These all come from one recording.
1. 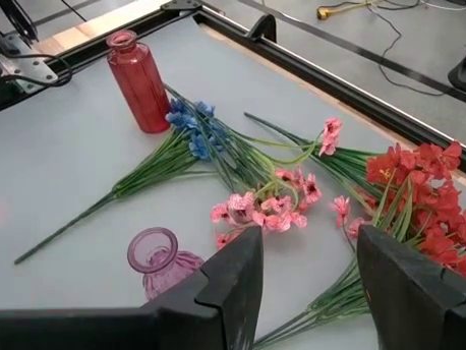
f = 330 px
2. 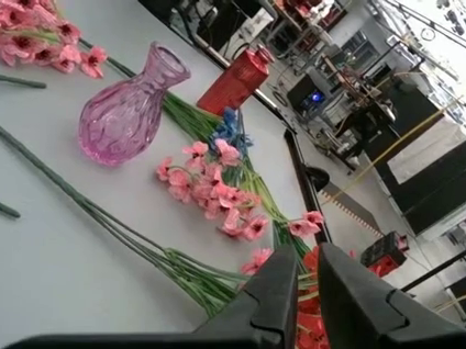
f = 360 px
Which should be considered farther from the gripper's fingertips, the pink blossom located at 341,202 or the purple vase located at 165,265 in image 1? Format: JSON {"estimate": "pink blossom"}
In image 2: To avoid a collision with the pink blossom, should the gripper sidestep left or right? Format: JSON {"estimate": "right"}
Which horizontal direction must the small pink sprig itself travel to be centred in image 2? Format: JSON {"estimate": "right"}
